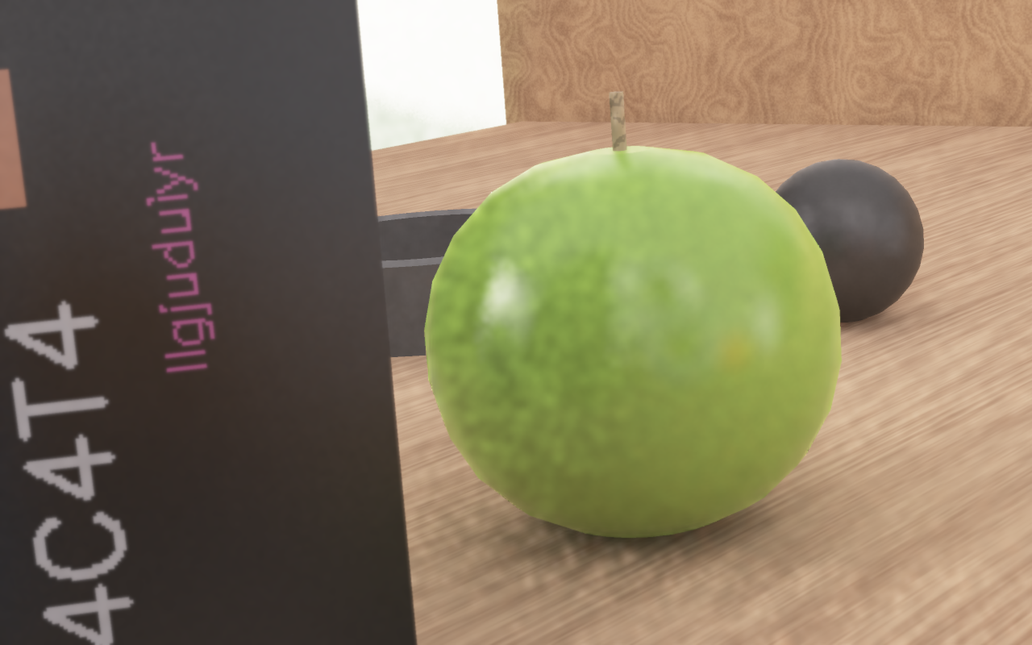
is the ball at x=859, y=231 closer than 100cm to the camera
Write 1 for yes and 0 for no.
1

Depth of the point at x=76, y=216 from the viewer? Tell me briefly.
The point at x=76, y=216 is at a depth of 16.1cm.

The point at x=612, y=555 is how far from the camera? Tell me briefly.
Along the camera's viewing axis, the point at x=612, y=555 is 32.0cm out.

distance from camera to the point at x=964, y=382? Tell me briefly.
The depth of the point at x=964, y=382 is 41.6cm.

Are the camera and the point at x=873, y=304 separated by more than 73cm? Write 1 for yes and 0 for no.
0

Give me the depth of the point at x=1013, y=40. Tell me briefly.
From where the picture was taken, the point at x=1013, y=40 is about 85.7cm away.

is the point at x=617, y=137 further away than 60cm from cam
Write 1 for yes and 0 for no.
0

